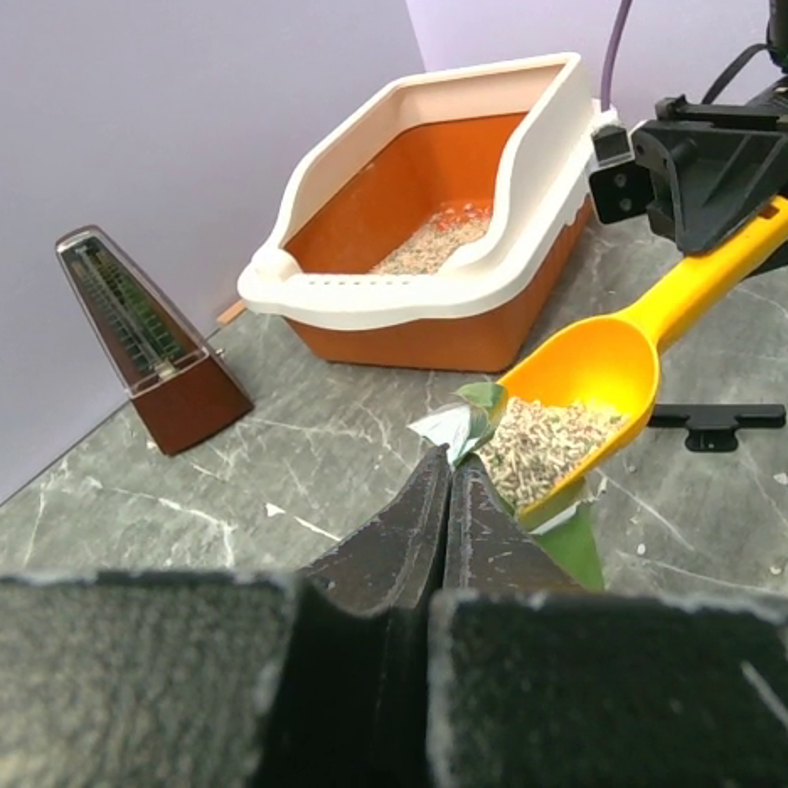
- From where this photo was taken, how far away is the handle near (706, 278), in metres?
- It's about 0.31 m away.
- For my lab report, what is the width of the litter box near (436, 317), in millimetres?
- Roughly 274 mm.
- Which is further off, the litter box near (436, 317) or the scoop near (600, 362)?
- The litter box, I'd say.
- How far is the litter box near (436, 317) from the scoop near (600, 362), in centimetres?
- My estimate is 23 cm.
